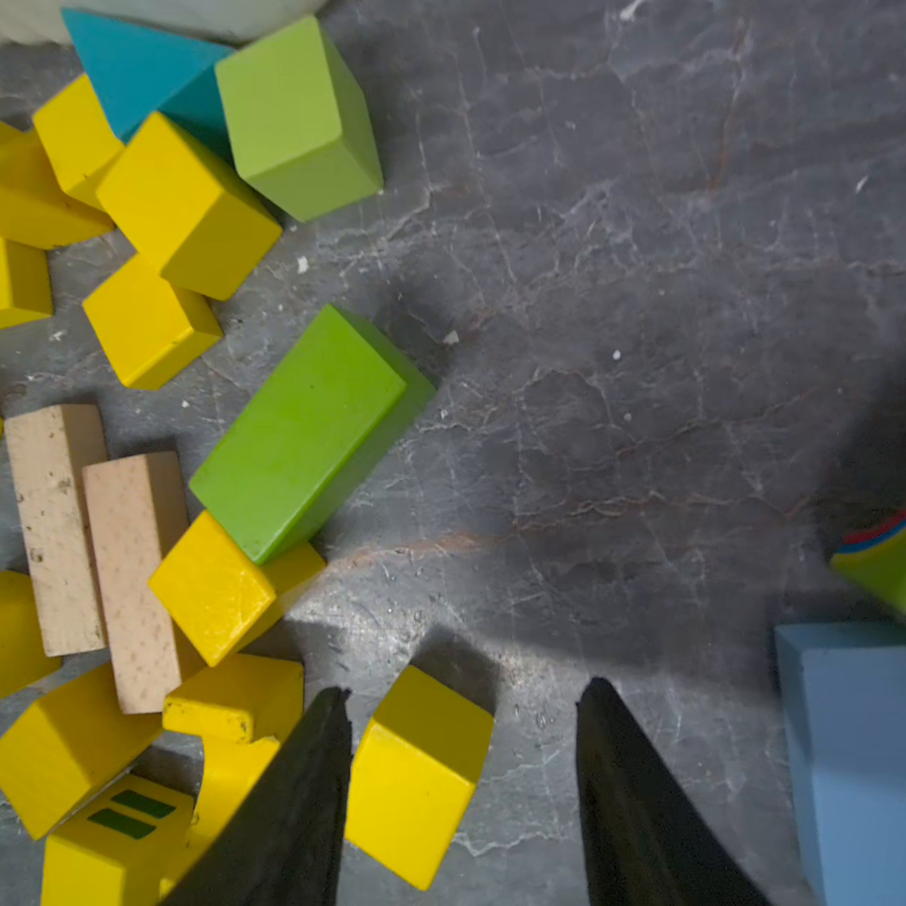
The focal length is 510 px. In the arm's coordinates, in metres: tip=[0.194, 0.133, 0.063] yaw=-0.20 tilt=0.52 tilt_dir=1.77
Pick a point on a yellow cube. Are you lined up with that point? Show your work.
Yellow cube: pixel (421, 753)
Going straight down, the gripper lands at: (501, 625)
Gap right in the image ~ -0.015 m
Gap up in the image ~ -0.021 m
Image right, in the arm's axes = (cos(yaw), sin(yaw)) = (cos(-0.20), sin(-0.20)) = (0.980, -0.199)
Image up, in the arm's axes = (-sin(yaw), cos(yaw)) = (0.199, 0.980)
Move = gap right * image right + gap up * image up = -0.015 * (0.980, -0.199) + (-0.021) * (0.199, 0.980) = (-0.019, -0.018) m
Goal = tip + move = (0.194, 0.133) + (-0.019, -0.018) = (0.175, 0.115) m
Distance to move = sqrt((-0.019)**2 + (-0.018)**2) = 0.026 m
Lined up (within 0.02 m)? 0.026 >= 0.02, so no
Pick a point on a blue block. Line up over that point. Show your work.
Blue block: pixel (874, 803)
Going straight down, the gripper lands at: (501, 625)
Gap right in the image ~ 0.089 m
Gap up in the image ~ -0.027 m
Image right, in the arm's axes = (cos(yaw), sin(yaw)) = (cos(-0.20), sin(-0.20)) = (0.980, -0.199)
Image up, in the arm's axes = (-sin(yaw), cos(yaw)) = (0.199, 0.980)
Move = gap right * image right + gap up * image up = 0.089 * (0.980, -0.199) + (-0.027) * (0.199, 0.980) = (0.082, -0.044) m
Goal = tip + move = (0.194, 0.133) + (0.082, -0.044) = (0.276, 0.089) m
Distance to move = sqrt(0.082**2 + (-0.044)**2) = 0.093 m
Lined up before moving (within 0.02 m)? 0.093 >= 0.02, so no
